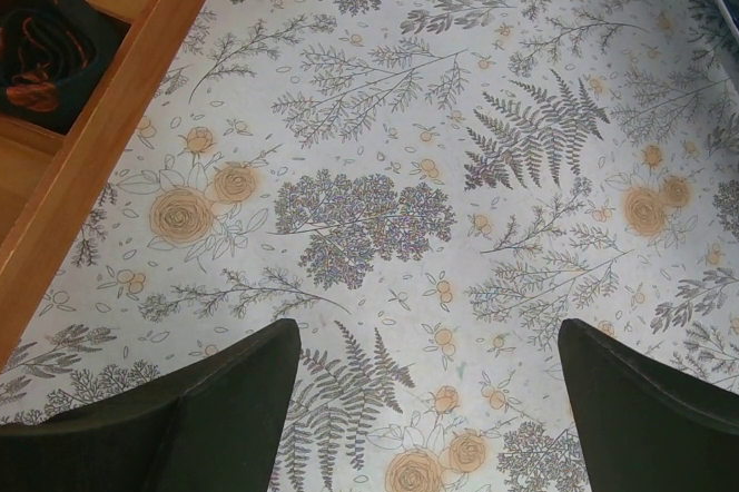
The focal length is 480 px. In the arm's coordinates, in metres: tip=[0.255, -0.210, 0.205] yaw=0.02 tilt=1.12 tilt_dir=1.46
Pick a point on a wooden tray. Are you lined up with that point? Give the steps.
Wooden tray: pixel (45, 203)
Spot straight below the gripper: (361, 352)
Error right in the picture ≈ -0.180 m
Error up in the picture ≈ 0.075 m
Picture right, in the arm's axes = (cos(yaw), sin(yaw)) = (cos(0.02), sin(0.02)) = (1.000, 0.020)
Picture up, in the arm's axes = (-sin(yaw), cos(yaw)) = (-0.020, 1.000)
Move = error right × picture right + error up × picture up = -0.180 × (1.000, 0.020) + 0.075 × (-0.020, 1.000) = (-0.181, 0.071) m
Goal = tip + move = (0.255, -0.210) + (-0.181, 0.071) = (0.074, -0.139) m
Length of the move = √((-0.181)² + 0.071²) = 0.194 m
Lined up (within 0.02 m)? 0.194 ≥ 0.02, so no
